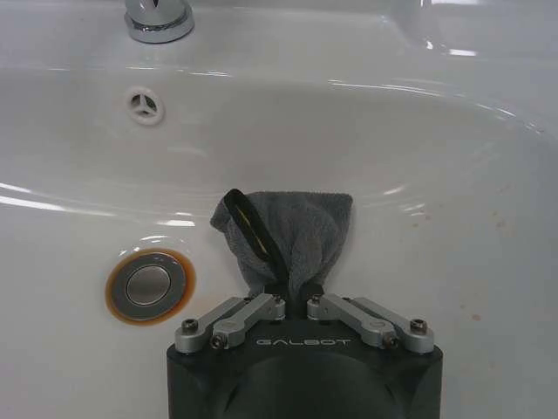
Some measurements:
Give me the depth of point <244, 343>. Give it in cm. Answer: 12.2 cm
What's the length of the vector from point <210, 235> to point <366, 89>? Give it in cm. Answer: 16.3 cm
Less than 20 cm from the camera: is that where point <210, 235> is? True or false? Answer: false
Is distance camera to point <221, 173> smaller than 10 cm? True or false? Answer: false
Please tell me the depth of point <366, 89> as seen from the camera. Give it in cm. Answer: 22.1 cm
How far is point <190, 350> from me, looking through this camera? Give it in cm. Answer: 11.6 cm
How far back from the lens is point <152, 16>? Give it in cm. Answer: 24.2 cm
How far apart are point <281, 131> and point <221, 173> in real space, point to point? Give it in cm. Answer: 6.0 cm
